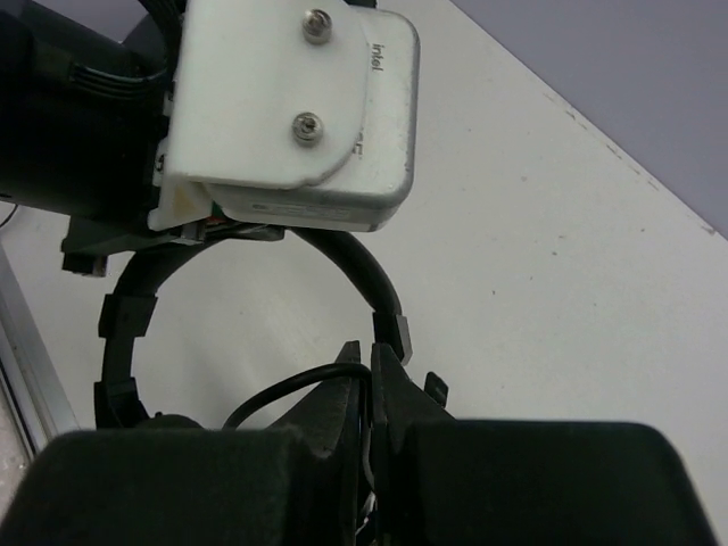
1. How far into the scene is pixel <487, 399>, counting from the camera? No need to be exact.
approx. 422 mm
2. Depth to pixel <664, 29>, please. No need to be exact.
approx. 505 mm
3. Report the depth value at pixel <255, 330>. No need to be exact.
approx. 429 mm
